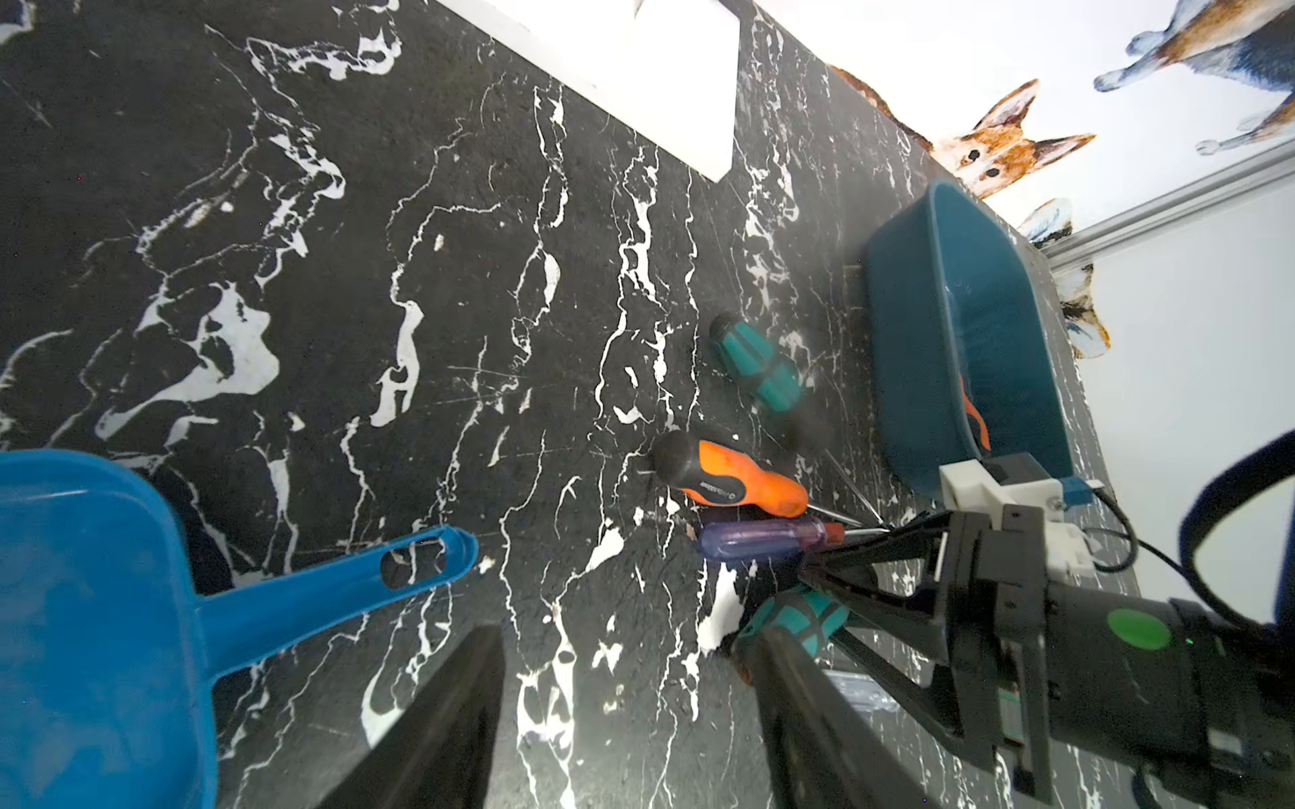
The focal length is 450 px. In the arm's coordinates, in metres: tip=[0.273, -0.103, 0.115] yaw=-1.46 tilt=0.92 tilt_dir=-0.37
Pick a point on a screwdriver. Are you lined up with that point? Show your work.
Screwdriver: pixel (717, 476)
Spot straight below the gripper: (496, 605)
Error right in the image ~ 0.092 m
Error up in the image ~ 0.051 m
Image right, in the arm's axes = (cos(yaw), sin(yaw)) = (cos(-1.46), sin(-1.46)) = (0.111, -0.994)
Image up, in the arm's axes = (-sin(yaw), cos(yaw)) = (0.994, 0.111)
Move = error right * image right + error up * image up = 0.092 * (0.111, -0.994) + 0.051 * (0.994, 0.111) = (0.061, -0.086) m
New position = tip + move = (0.273, -0.103) + (0.061, -0.086) = (0.334, -0.189) m
Distance to move = sqrt(0.061**2 + (-0.086)**2) = 0.105 m
Lined up (within 0.02 m)? 0.105 >= 0.02, so no
